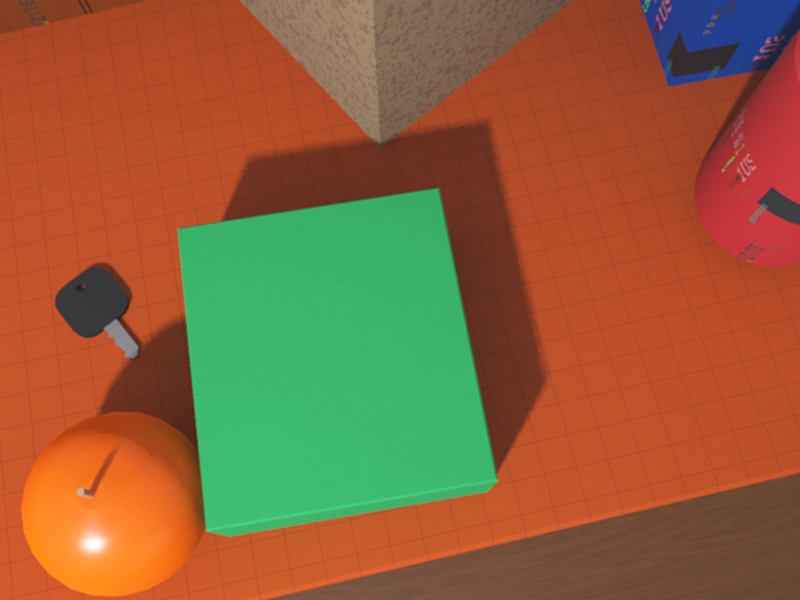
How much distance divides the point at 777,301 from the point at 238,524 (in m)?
0.250

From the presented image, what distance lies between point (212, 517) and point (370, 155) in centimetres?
18.2

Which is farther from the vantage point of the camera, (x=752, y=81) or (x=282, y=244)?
(x=752, y=81)

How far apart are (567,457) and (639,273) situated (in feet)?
0.295

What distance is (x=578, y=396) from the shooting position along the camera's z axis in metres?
0.367

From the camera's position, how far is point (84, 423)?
0.315 metres

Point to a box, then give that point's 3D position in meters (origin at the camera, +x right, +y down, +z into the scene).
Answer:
(331, 364), at (-0.026, 0.025, 0.325)

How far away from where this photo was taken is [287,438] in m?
0.317

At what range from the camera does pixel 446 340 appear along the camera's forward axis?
32.8cm

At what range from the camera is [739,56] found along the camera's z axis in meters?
0.398

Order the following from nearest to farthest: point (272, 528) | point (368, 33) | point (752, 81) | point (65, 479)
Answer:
point (65, 479) → point (368, 33) → point (272, 528) → point (752, 81)

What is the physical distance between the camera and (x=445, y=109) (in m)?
0.409

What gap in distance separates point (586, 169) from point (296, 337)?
164mm

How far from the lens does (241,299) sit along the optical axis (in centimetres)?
33.3

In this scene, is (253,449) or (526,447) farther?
(526,447)

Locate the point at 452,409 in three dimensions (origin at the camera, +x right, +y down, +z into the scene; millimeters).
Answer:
(20, 41, 320)

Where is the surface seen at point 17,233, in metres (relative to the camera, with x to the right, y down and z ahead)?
(-0.174, -0.030, 0.391)

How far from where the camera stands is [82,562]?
0.962ft
